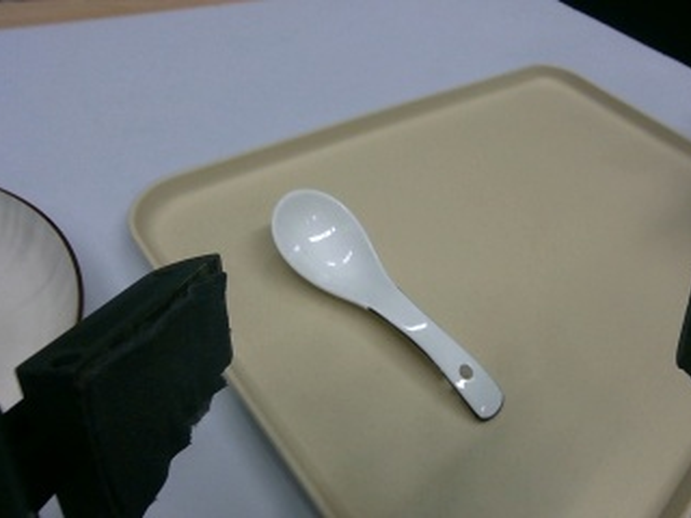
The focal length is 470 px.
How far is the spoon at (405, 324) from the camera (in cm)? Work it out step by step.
True size ≈ 13.8 cm
Opposite edges: (280, 199), (495, 414)
Size in the image = √((495 - 280)² + (414 - 199)²) = 304 px
Depth = focal length × true size / size in the image = 470 × 13.8 / 304 = 21.3 cm
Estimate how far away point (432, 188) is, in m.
0.288
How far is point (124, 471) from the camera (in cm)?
6.1
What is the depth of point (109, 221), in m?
0.230
